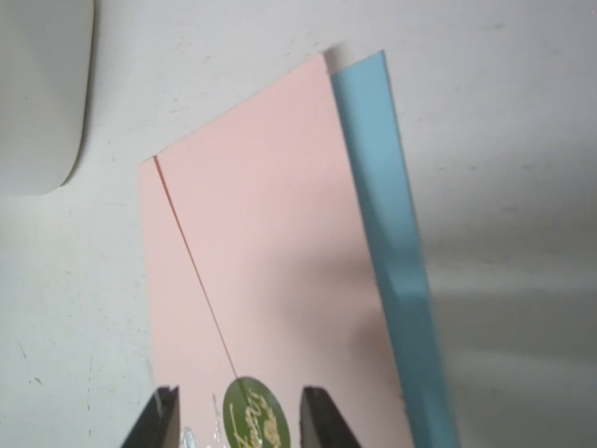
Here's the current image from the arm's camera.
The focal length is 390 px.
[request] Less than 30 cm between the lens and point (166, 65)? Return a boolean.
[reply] true
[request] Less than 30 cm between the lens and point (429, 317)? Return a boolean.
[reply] true
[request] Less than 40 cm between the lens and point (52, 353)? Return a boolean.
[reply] true
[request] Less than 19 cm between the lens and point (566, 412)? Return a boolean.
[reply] true
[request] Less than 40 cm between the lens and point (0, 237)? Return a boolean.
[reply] true
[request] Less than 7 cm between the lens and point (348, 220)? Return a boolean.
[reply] false
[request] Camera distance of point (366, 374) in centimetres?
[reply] around 12.4 cm
